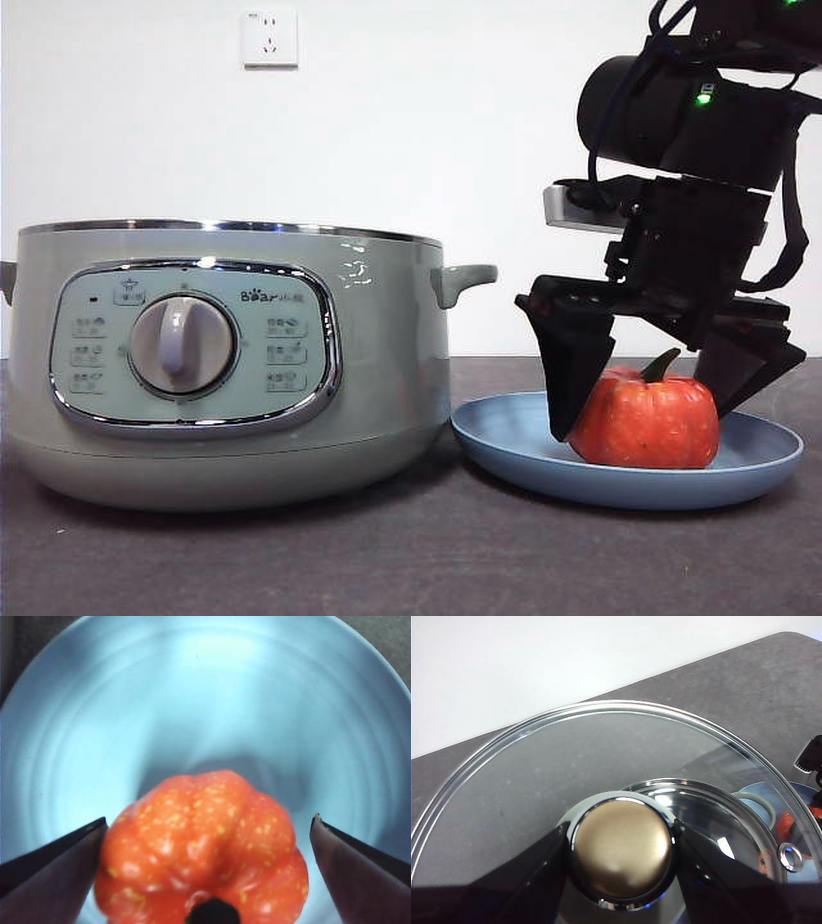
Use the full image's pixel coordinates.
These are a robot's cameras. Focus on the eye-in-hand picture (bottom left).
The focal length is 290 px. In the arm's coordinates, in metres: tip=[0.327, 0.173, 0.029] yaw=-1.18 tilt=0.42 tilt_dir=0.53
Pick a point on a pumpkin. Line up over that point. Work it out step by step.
Pumpkin: at (202, 854)
Going straight down, the gripper lands at: (210, 825)
Gap right in the picture ≈ 0.000 m
Gap up in the picture ≈ -0.003 m
Picture right, in the arm's axes = (cos(yaw), sin(yaw)) = (cos(-1.18), sin(-1.18)) = (0.381, -0.925)
Picture up, in the arm's axes = (-sin(yaw), cos(yaw)) = (0.925, 0.381)
Move = gap right × picture right + gap up × picture up = 0.000 × (0.381, -0.925) + (-0.003) × (0.925, 0.381) = (-0.003, -0.001) m
New position = tip + move = (0.327, 0.173) + (-0.003, -0.001) = (0.324, 0.172) m
Distance to move = √((-0.003)² + (-0.001)²) = 0.003 m
Already lined up (within 0.02 m)? 0.003 < 0.02, so yes
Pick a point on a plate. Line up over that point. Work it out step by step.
Plate: at (193, 700)
Going straight down, the gripper lands at: (210, 825)
Gap right in the picture ≈ -0.010 m
Gap up in the picture ≈ 0.062 m
Picture right, in the arm's axes = (cos(yaw), sin(yaw)) = (cos(-1.18), sin(-1.18)) = (0.381, -0.925)
Picture up, in the arm's axes = (-sin(yaw), cos(yaw)) = (0.925, 0.381)
Move = gap right × picture right + gap up × picture up = -0.010 × (0.381, -0.925) + 0.062 × (0.925, 0.381) = (0.054, 0.033) m
New position = tip + move = (0.327, 0.173) + (0.054, 0.033) = (0.381, 0.206) m
Distance to move = √(0.054² + 0.033²) = 0.063 m
Already lined up (within 0.02 m)? 0.063 ≥ 0.02, so no
